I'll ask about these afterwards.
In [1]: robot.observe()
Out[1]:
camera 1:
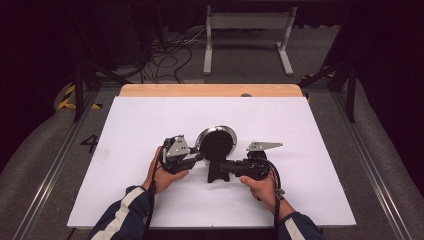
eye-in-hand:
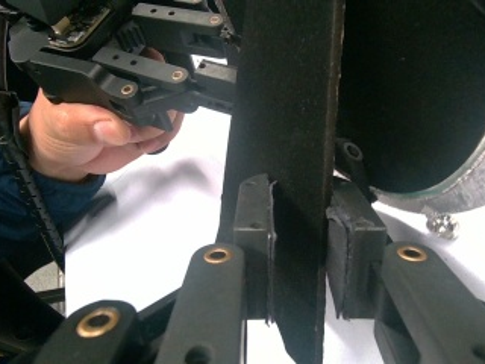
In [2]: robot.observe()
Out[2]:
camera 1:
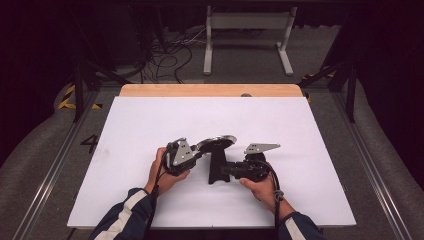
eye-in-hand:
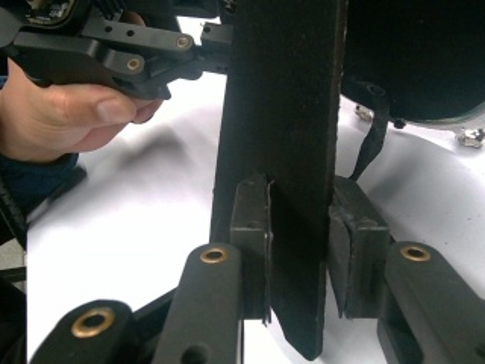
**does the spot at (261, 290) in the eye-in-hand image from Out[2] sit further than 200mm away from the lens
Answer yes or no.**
No.

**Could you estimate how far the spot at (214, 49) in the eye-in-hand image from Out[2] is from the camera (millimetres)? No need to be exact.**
163mm.

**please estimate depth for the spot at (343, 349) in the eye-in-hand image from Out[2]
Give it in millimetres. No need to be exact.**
122mm.

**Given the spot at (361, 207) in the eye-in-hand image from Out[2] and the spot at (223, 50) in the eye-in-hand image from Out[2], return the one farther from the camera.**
The spot at (223, 50) in the eye-in-hand image from Out[2].

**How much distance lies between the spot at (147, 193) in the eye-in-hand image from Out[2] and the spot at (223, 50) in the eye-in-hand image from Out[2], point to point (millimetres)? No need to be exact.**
121mm.

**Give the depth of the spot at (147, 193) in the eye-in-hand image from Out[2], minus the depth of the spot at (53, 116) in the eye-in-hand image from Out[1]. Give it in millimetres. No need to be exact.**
41mm.

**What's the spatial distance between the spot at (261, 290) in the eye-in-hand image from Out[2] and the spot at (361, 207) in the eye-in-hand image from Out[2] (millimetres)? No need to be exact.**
29mm.

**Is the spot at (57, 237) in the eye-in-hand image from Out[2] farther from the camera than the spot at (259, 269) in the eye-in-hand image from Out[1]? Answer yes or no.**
Yes.

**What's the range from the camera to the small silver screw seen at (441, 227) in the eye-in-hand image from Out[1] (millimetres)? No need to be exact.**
137mm.

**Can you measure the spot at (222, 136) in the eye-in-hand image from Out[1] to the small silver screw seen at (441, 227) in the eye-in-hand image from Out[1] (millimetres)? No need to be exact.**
183mm.

